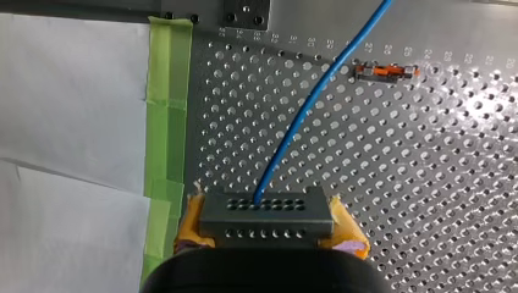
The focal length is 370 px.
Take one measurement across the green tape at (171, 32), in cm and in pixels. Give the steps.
Real size ≈ 4.9 cm
Edges: (147, 148), (185, 150)
Size in pixels = √((185 - 147)² + (150 - 148)²) = 38 px
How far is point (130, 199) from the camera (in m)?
0.477
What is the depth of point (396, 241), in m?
0.430
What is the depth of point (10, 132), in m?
0.492
